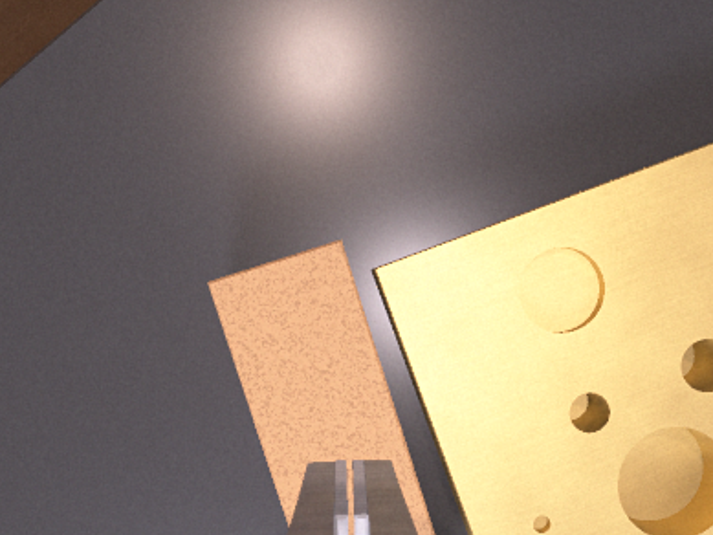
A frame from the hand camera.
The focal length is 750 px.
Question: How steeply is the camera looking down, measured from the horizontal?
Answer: 89 degrees.

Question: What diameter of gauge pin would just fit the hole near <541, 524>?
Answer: 0.006 meters.

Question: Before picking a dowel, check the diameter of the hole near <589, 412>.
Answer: 0.013 meters.

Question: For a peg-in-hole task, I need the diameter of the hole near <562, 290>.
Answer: 0.027 meters.

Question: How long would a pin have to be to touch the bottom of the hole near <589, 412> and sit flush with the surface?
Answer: 0.022 meters.

